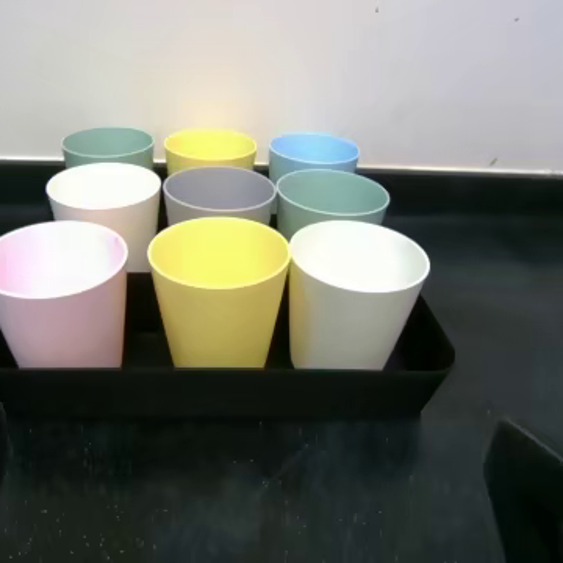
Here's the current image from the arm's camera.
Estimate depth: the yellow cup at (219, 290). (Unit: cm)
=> Around 24.6 cm
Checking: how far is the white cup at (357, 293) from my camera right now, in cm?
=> Around 25.1 cm
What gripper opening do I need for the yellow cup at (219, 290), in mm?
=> Around 66 mm
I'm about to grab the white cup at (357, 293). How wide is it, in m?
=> Around 0.066 m
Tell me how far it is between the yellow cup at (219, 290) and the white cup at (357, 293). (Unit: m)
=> Around 0.068 m
